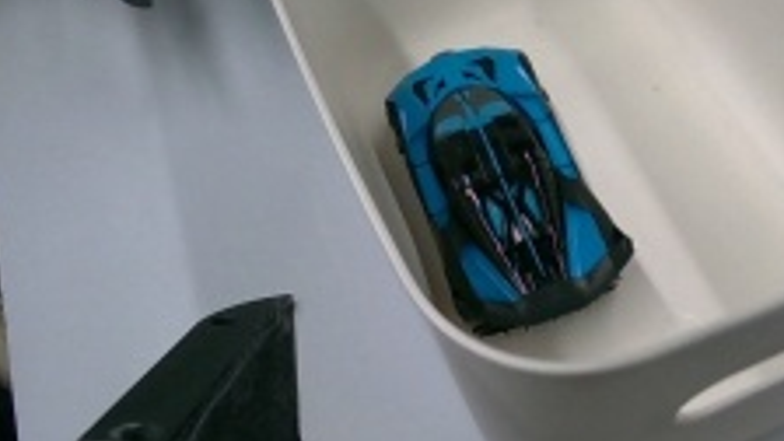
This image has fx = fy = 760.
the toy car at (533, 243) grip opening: 6.3 centimeters
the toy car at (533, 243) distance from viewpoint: 28.3 centimeters
